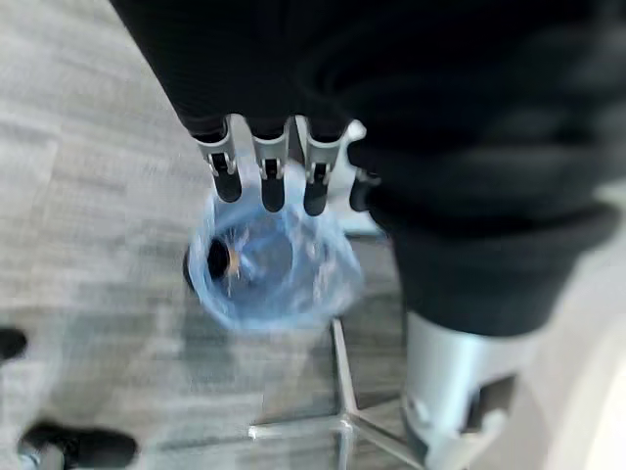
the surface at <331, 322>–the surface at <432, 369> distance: 28.6 inches
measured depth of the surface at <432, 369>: 3.1 inches
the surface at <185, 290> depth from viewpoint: 24.5 inches
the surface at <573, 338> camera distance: 10.6 inches
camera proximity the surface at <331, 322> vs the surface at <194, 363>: the surface at <194, 363>
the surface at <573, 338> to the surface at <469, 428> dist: 10.4 inches
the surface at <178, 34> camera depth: 2.5 inches
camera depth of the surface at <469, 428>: 3.3 inches
